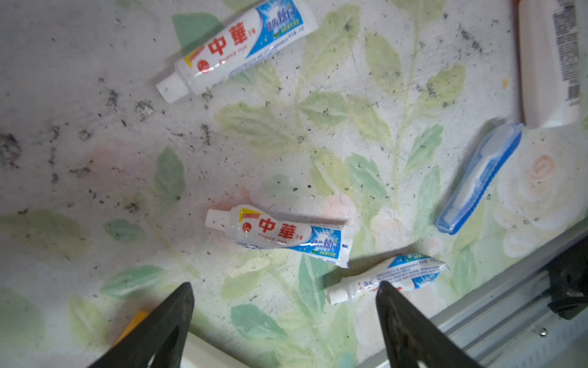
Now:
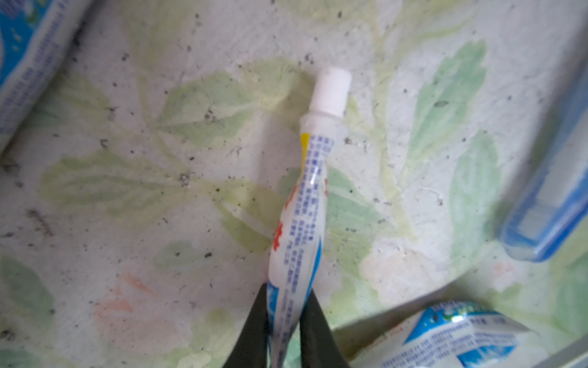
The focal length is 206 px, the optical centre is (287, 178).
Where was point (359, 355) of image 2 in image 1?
[363, 272]
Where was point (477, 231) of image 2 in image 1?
[426, 217]
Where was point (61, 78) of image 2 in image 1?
[261, 62]
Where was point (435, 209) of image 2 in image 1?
[411, 199]
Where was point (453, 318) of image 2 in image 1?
[411, 260]
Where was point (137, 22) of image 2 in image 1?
[309, 55]
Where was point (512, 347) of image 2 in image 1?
[436, 272]
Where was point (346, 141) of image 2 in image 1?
[382, 149]
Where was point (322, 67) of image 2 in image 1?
[381, 110]
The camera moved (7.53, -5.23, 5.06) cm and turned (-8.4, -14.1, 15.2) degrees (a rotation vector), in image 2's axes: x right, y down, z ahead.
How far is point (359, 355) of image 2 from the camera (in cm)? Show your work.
In image 1: (363, 272)
Lens distortion: small, but non-square pixels can throw off triangulation
Depth by eye ≈ 9.4 cm
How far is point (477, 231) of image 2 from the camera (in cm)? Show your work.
In image 1: (426, 217)
Lens distortion: small
Corrected for the turn = (426, 217) rotated by (8.4, 14.1, -15.2) degrees = (518, 138)
Parallax in y = 138 - 231 = -93 px
Pixels from centre = 138 - 178 = -40 px
Depth = (focal length · move down - pixels from centre · move ahead) / parallax = (206 · (-5.23) - (-40) · 5.06) / (-93) = (-1077.38 - (-202.4)) / (-93) = -874.98 / (-93) = 9.4 cm
